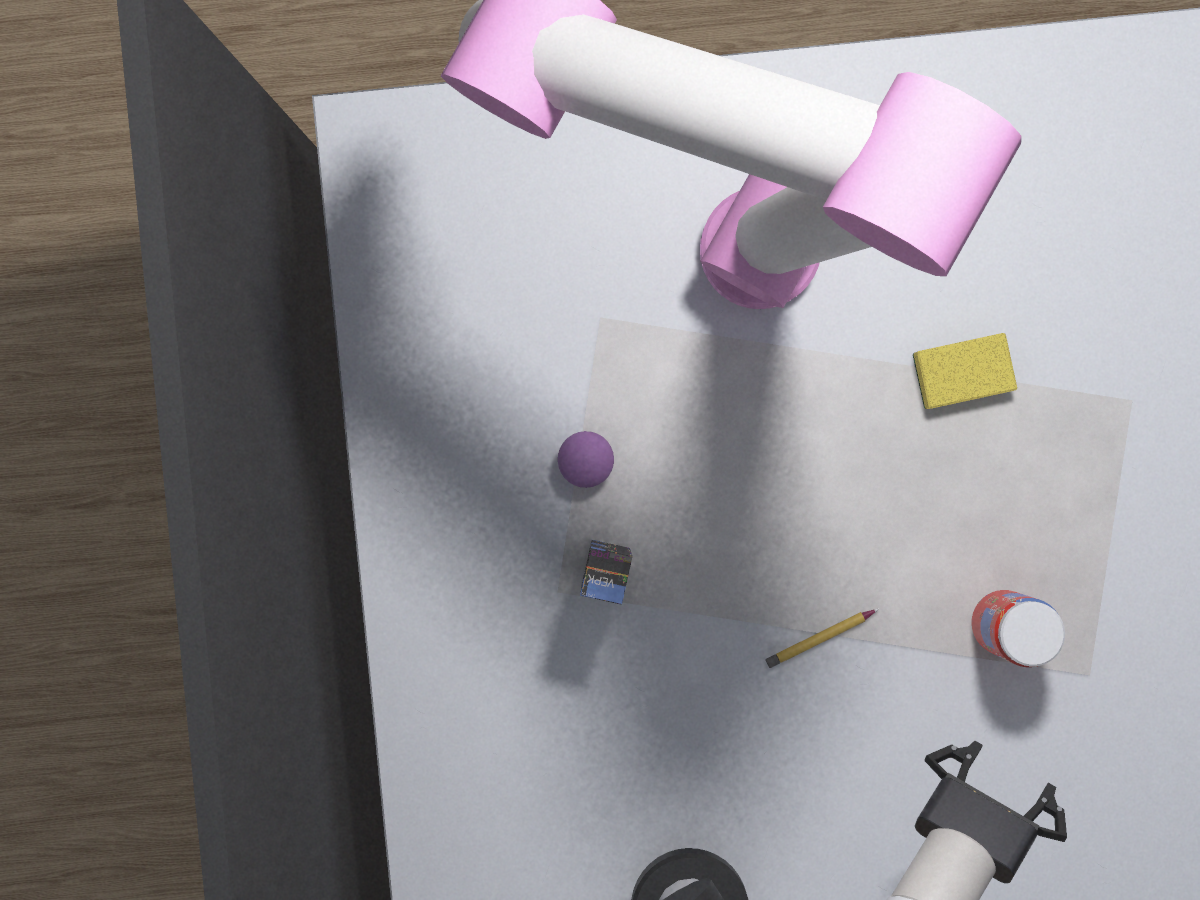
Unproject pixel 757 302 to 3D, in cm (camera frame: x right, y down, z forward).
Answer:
(15.7, -14.7, 210.5)

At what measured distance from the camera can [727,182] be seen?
214.1 centimetres

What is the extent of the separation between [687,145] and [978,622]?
0.81 meters

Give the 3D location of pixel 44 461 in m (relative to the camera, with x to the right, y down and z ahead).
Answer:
(-0.733, 0.015, 2.783)

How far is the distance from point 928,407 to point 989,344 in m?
0.09

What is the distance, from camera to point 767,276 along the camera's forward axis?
1998 millimetres

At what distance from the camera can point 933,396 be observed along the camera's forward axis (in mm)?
2104

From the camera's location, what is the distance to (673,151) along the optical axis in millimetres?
2141

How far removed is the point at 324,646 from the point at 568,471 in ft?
1.06

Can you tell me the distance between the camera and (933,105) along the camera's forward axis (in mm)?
1334

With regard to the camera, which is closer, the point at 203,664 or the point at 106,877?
the point at 203,664

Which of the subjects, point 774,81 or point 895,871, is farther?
point 895,871

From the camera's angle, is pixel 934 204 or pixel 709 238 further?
pixel 709 238

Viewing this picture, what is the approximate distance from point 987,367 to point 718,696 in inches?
16.81

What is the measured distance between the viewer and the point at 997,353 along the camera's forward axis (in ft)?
6.90

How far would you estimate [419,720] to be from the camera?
213.9 centimetres

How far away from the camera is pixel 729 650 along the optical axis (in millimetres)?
2139
